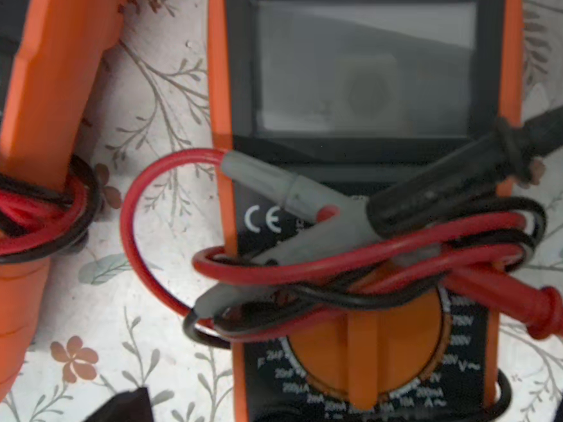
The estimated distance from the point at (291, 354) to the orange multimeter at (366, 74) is 0.079 m.
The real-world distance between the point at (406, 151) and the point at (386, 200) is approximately 0.023 m.
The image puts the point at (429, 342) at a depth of 0.122 m.
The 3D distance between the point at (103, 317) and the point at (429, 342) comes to 0.126 m.
